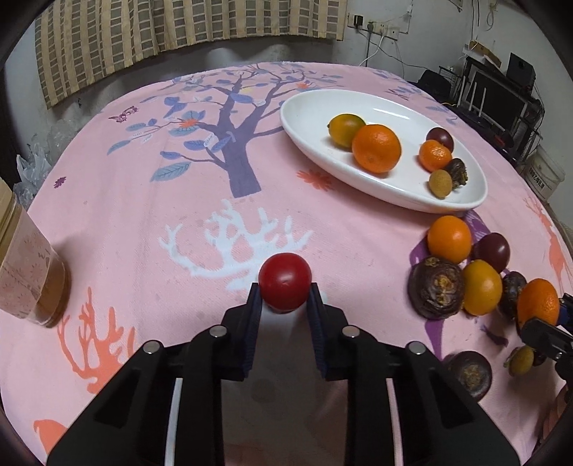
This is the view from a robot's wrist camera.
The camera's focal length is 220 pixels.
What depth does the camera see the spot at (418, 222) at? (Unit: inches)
6.4
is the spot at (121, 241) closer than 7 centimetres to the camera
Nope.
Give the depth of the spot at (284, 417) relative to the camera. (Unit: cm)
8.4
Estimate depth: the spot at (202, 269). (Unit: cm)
13.4
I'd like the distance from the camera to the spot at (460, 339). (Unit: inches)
4.1
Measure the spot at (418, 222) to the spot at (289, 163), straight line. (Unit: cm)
12.7
